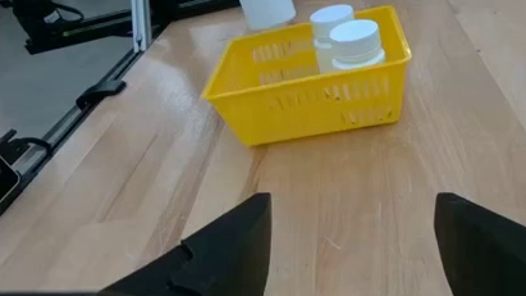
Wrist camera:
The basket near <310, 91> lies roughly 0.197 meters from the fingertips.
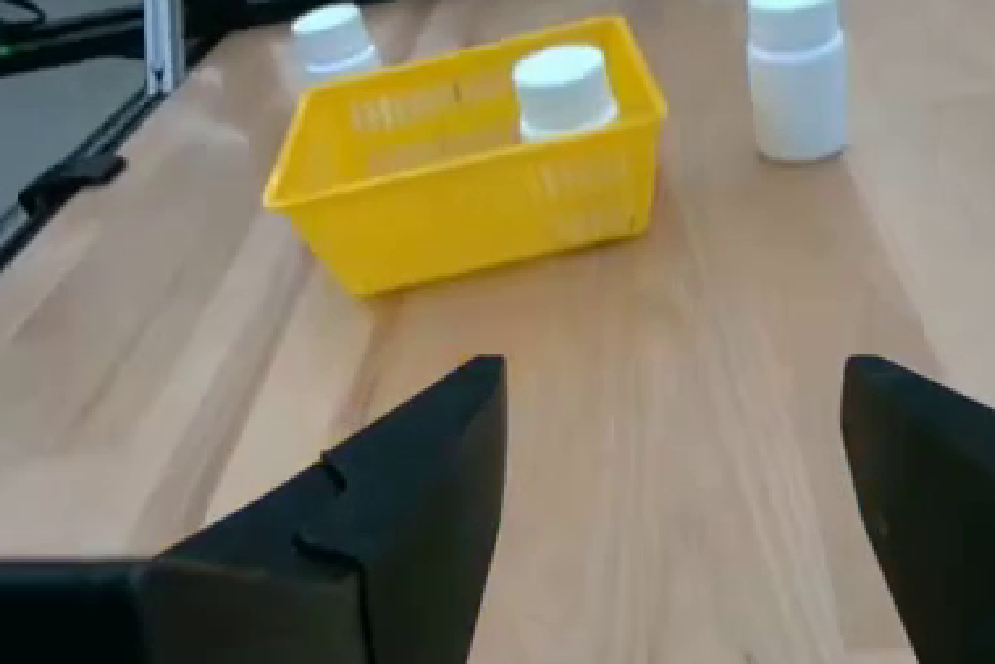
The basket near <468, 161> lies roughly 0.210 meters from the fingertips.
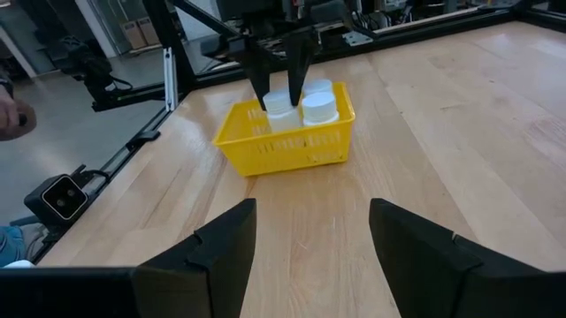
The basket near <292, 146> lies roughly 0.202 meters from the fingertips.
